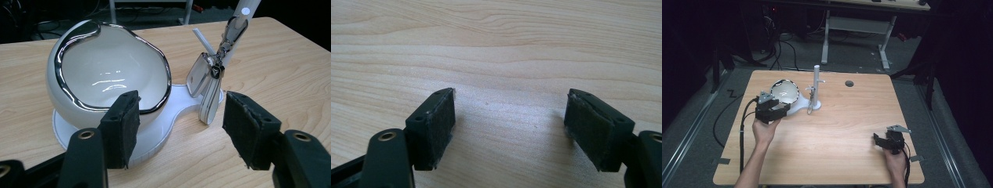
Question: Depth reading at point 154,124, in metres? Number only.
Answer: 0.235

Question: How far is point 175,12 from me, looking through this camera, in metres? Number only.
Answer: 2.046

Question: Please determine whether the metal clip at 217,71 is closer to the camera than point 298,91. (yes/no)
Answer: Yes

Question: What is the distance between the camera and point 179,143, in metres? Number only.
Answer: 0.235

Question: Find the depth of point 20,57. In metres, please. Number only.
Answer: 0.309

